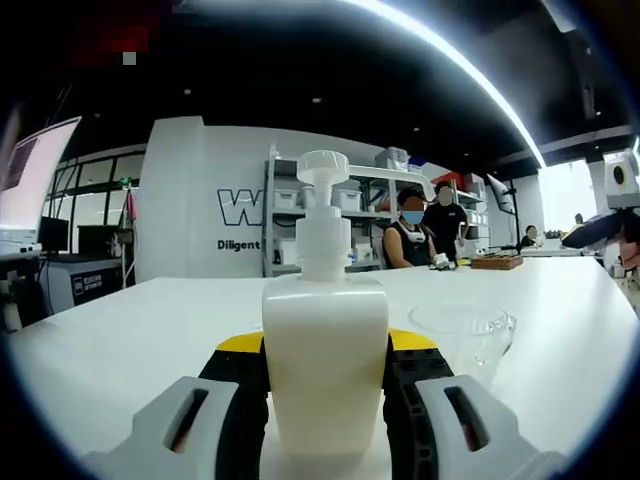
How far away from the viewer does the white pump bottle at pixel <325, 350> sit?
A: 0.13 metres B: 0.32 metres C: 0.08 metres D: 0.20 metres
C: 0.08 metres
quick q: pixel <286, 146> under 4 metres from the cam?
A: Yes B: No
A: Yes
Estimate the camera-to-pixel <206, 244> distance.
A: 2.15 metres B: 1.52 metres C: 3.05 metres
A: 2.15 metres
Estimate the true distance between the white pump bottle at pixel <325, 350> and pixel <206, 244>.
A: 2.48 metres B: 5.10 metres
A: 2.48 metres
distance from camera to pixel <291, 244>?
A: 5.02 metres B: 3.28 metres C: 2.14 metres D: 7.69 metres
C: 2.14 metres
